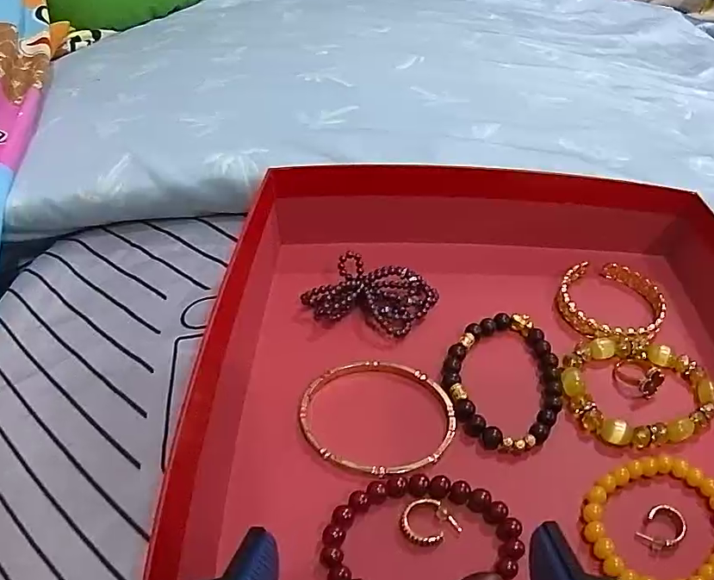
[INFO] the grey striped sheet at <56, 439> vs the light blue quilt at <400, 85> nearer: The grey striped sheet
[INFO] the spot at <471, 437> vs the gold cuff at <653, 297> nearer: The spot at <471, 437>
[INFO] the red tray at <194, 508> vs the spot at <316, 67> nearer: The red tray at <194, 508>
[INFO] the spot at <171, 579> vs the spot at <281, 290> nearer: The spot at <171, 579>
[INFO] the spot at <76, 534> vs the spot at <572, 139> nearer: The spot at <76, 534>
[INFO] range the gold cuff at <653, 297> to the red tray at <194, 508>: 23.9cm
